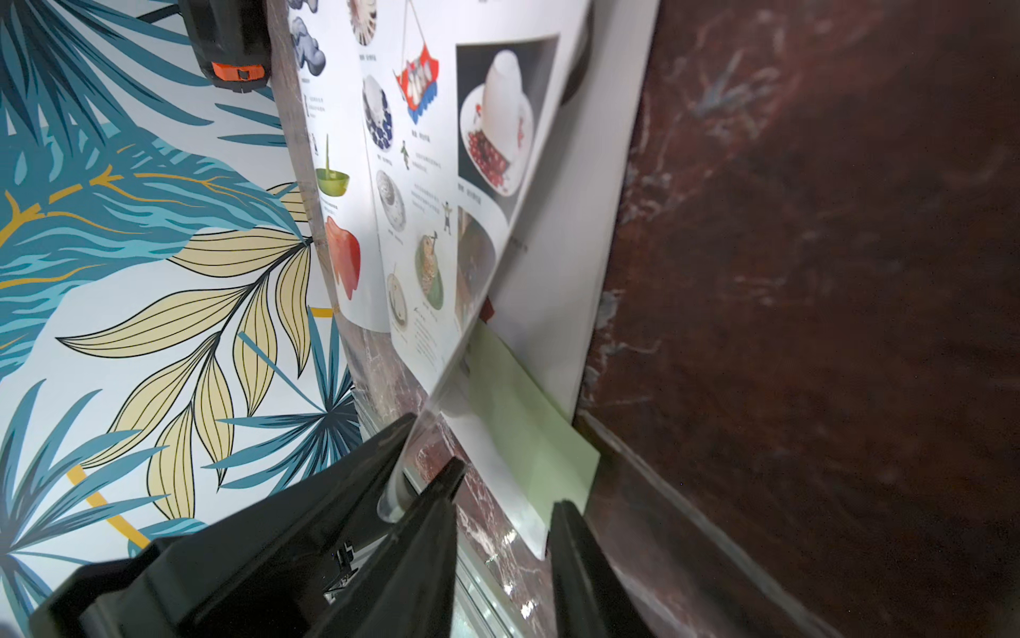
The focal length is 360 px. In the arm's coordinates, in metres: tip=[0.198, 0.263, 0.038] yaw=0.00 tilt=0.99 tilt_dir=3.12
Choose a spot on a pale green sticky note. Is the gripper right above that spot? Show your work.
Pale green sticky note: at (550, 457)
Going straight down, the gripper lands at: (582, 468)
Error right in the picture ≈ -0.014 m
Error up in the picture ≈ -0.008 m, ignoring height (the point only appears above the landing spot because of the viewpoint)
Picture right, in the arm's axes = (cos(yaw), sin(yaw)) = (cos(0.00), sin(0.00)) = (1.000, 0.000)
Picture up, in the arm's axes = (-sin(yaw), cos(yaw)) = (0.000, 1.000)
Move = error right × picture right + error up × picture up = -0.014 × (1.000, 0.000) + (-0.008) × (0.000, 1.000) = (-0.014, -0.008) m
Target = tip + move = (0.198, 0.263) + (-0.014, -0.008) = (0.184, 0.255) m
Distance to move = √((-0.014)² + (-0.008)²) = 0.016 m
Lined up (within 0.02 m)? 0.016 < 0.02, so yes
